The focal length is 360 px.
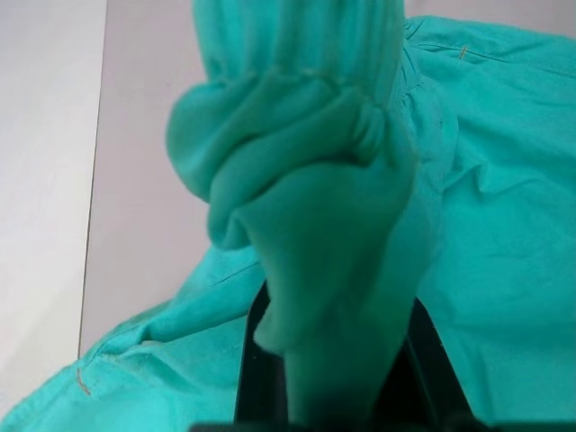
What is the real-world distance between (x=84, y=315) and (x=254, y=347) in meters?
0.203

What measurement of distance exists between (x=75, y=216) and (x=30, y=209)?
0.178 feet

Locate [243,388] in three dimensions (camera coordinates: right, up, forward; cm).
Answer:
(-0.8, -3.1, 6.5)

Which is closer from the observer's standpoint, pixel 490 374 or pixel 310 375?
pixel 310 375

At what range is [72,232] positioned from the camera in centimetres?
26.3

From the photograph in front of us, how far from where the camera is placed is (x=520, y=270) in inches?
5.70

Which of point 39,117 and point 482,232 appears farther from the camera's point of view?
point 39,117

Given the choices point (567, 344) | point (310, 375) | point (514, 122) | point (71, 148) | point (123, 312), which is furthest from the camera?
point (71, 148)

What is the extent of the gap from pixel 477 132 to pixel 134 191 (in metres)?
0.224

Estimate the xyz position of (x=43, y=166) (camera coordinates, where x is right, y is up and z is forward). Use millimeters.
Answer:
(-213, 45, 308)

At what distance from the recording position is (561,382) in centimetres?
12.7

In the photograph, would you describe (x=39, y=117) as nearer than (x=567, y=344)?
No

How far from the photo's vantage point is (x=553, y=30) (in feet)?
0.703

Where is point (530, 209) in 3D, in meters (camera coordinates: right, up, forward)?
(0.107, 0.004, 0.152)

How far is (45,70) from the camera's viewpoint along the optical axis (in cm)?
37.5

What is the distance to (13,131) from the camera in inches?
13.61

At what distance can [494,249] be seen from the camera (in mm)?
151

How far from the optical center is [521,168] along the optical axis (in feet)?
0.516

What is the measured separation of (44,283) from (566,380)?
0.302 meters

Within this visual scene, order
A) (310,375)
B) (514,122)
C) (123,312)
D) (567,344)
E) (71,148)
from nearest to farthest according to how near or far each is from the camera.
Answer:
(310,375) < (567,344) < (514,122) < (123,312) < (71,148)

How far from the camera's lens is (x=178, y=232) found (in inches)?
9.19

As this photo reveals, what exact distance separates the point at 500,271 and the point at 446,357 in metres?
0.101

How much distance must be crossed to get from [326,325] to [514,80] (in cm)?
17.2
